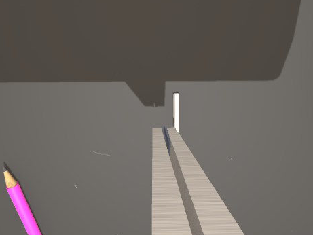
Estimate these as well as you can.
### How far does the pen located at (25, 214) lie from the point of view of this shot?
About 0.203 metres

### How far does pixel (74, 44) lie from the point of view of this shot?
About 0.164 metres

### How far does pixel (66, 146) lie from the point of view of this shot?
About 0.191 metres

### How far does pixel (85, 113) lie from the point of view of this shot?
About 0.182 metres

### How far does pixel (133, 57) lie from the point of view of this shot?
About 0.170 metres

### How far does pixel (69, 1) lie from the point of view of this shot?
About 0.154 metres

